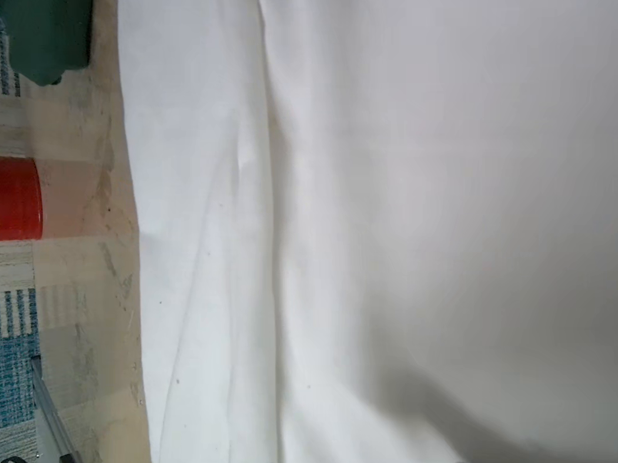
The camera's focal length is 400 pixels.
The depth of the point at (308,306) is 0.13 metres.
From the camera's viewpoint, the closer of the point at (313,96) and the point at (23,203) is the point at (313,96).
Taking the point at (576,257) as the reference, the point at (130,312) is farther away by 0.21 metres.
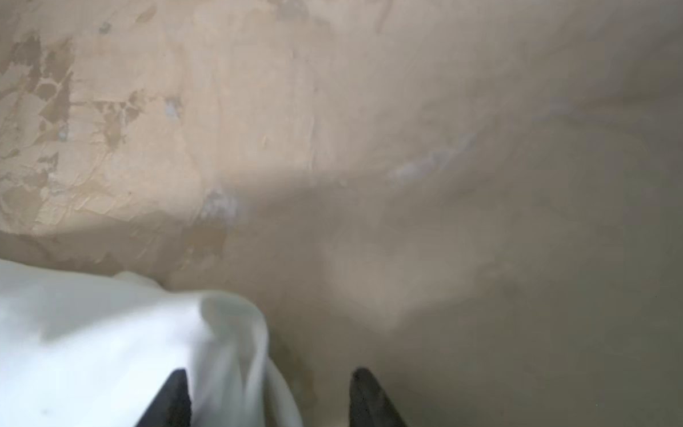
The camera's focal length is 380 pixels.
The depth of the point at (62,130) is 0.17 metres.
From the camera's viewpoint, the closer of the point at (43,243) and the point at (368,187) is the point at (368,187).
Taking the point at (496,6) as the reference, the point at (151,168) is farther away by 0.04 metres.
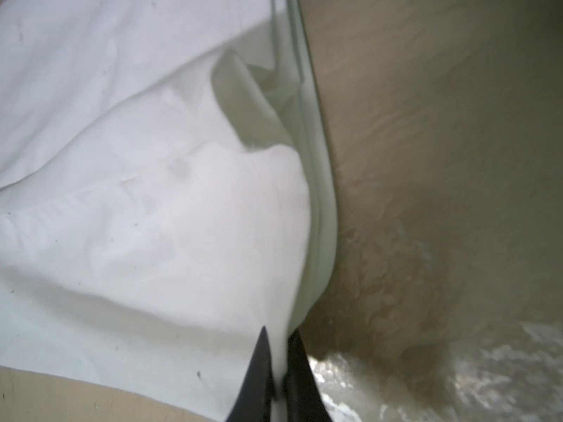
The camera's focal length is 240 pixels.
The depth of the point at (331,39) is 0.09 metres.
From the camera's viewpoint, the closer of the point at (506,64) and the point at (148,407) is the point at (506,64).
Taking the point at (416,345) as the reference, the point at (157,349) is farther away by 0.04 metres.
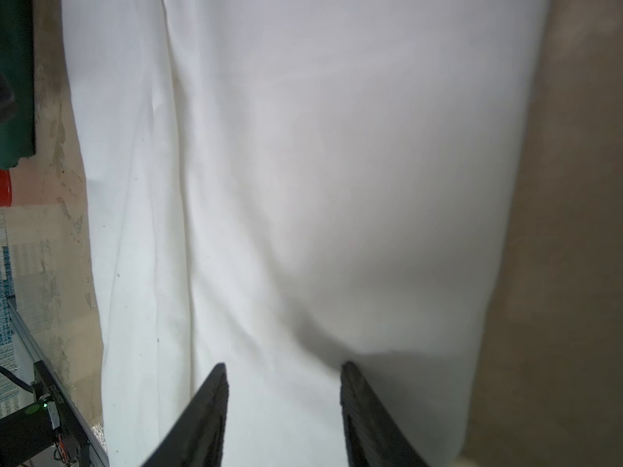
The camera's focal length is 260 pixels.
The depth of the point at (554,38) is 0.07 metres.
From the camera's viewpoint, the closer of the point at (259,73) and the point at (180,437) is the point at (180,437).
